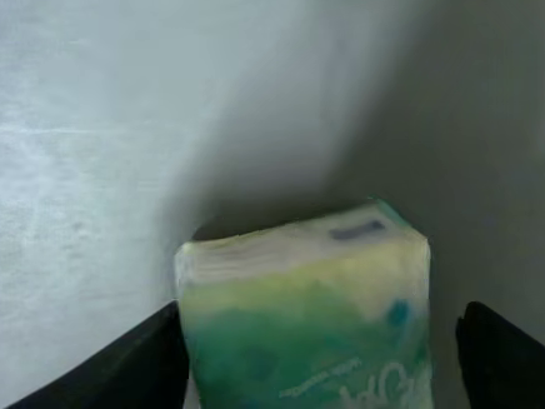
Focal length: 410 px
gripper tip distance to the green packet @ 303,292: 0.025 m
